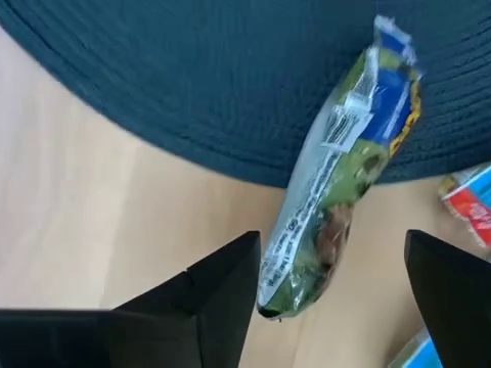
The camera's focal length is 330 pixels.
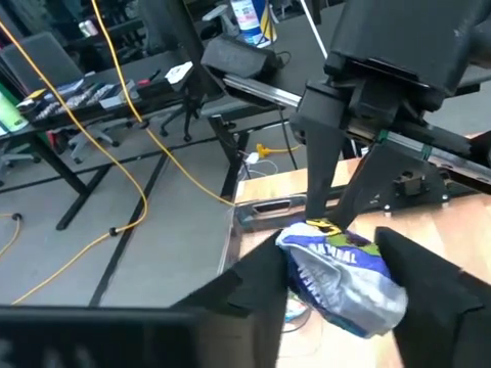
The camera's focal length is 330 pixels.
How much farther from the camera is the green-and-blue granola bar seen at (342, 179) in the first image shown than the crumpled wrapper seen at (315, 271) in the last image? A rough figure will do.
3 cm.
